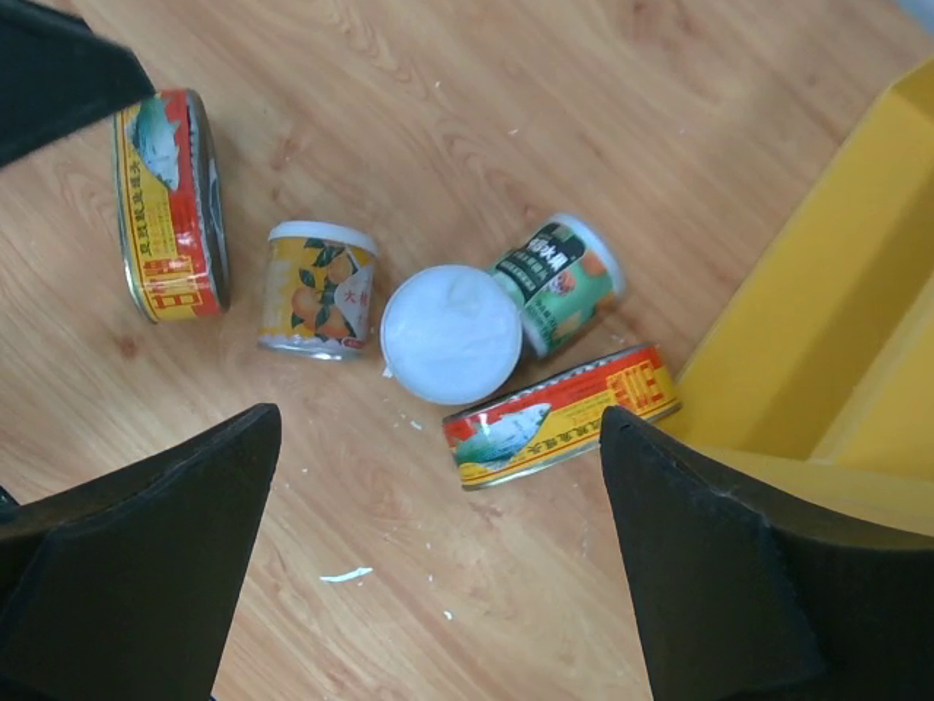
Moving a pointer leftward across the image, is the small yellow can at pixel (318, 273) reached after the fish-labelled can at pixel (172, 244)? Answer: No.
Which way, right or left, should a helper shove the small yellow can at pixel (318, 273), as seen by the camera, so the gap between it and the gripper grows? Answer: Left.
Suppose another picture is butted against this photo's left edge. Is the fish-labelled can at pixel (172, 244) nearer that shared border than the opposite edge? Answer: Yes.
